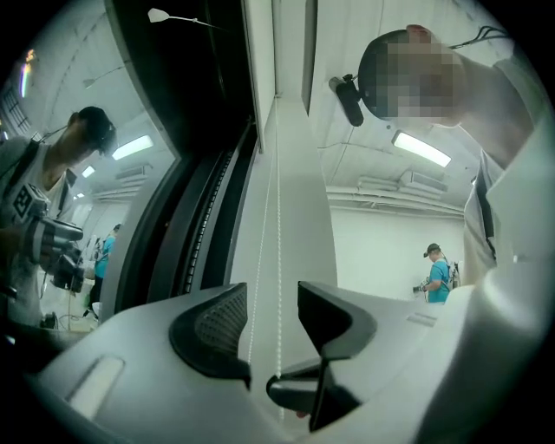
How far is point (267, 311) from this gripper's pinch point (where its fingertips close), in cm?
17.0

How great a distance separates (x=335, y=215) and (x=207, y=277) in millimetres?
2116

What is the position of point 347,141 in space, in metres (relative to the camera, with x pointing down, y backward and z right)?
(-0.977, -1.355, 0.888)

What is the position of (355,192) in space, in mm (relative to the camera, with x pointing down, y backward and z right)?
(-390, -1639, 1124)

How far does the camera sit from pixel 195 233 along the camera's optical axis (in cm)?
21.8

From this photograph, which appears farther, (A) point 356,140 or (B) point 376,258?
(B) point 376,258

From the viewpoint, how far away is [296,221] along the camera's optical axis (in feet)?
1.019

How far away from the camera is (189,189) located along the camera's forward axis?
0.259m

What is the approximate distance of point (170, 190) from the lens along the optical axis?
275 mm

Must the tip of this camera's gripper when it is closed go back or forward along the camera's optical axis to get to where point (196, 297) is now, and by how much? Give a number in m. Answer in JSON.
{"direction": "back", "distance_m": 0.053}

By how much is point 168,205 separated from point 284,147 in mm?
411

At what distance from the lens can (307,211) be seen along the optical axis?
0.322 meters

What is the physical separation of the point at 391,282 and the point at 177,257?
8.560 feet

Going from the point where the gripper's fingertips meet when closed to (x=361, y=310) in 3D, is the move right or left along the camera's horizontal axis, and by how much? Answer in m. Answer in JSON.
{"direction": "right", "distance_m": 0.030}

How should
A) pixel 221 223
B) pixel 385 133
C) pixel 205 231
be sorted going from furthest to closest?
pixel 385 133, pixel 221 223, pixel 205 231

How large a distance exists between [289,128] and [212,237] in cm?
55.0

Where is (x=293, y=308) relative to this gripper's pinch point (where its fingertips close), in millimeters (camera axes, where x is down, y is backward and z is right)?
(117, -116, 28)

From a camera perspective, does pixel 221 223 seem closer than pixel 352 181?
Yes

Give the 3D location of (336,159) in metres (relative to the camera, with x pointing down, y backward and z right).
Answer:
(-0.843, -1.598, 0.828)

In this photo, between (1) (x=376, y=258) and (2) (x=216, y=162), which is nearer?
(2) (x=216, y=162)

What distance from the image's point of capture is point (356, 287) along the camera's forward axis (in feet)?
5.167

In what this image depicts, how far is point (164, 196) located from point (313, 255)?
15.12 inches

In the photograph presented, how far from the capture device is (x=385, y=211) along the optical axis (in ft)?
6.488

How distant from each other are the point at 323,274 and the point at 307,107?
54.42 inches

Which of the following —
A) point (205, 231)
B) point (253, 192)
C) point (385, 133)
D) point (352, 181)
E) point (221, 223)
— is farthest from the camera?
point (352, 181)

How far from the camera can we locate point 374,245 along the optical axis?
5.939ft

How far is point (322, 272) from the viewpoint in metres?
0.253
